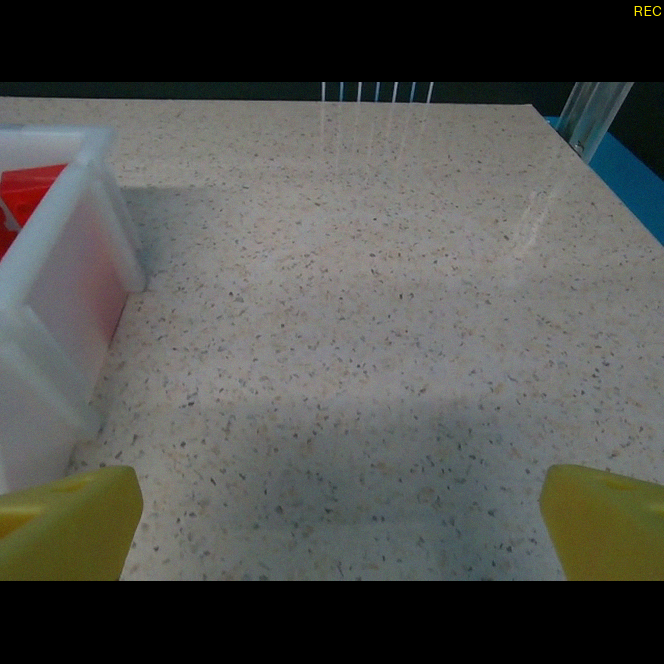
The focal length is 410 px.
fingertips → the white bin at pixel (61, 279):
139 mm
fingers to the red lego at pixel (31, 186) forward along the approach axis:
126 mm
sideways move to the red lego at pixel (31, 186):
140 mm to the left
